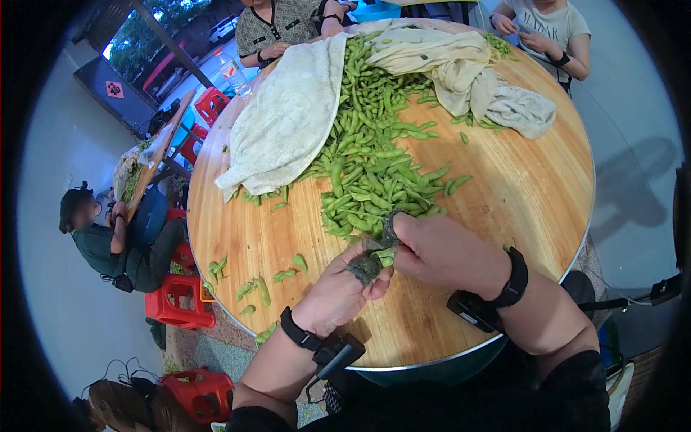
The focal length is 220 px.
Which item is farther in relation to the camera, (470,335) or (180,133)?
(180,133)

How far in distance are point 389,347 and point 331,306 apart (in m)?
0.109

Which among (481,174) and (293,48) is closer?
(481,174)

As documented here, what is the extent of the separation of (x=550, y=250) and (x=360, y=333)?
30.7cm

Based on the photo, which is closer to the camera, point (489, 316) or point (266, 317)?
point (489, 316)

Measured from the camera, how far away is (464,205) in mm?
297

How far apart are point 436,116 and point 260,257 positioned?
422 millimetres

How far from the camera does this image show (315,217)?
364mm

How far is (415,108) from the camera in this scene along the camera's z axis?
0.396 meters

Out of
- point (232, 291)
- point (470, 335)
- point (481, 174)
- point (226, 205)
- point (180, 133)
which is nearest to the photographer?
point (470, 335)

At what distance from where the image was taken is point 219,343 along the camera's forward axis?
1.144 metres

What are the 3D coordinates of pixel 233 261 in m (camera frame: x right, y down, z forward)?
(-0.238, 0.084, 0.384)

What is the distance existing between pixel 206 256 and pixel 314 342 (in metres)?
0.352

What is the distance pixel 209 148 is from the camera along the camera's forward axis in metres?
0.599

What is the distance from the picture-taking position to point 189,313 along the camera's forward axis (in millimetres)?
1080

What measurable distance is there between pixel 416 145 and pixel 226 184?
380 millimetres

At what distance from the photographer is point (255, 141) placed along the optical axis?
1.179 feet

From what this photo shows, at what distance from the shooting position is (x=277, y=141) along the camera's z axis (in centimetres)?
35.7

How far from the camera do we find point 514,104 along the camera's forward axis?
285mm

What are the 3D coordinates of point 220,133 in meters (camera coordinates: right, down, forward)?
(-0.458, -0.289, 0.612)

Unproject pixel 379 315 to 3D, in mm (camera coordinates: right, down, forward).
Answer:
(34, 131, 277)

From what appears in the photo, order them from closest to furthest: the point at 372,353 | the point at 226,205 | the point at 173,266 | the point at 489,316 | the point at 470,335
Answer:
1. the point at 489,316
2. the point at 470,335
3. the point at 372,353
4. the point at 226,205
5. the point at 173,266

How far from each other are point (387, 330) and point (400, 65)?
433mm
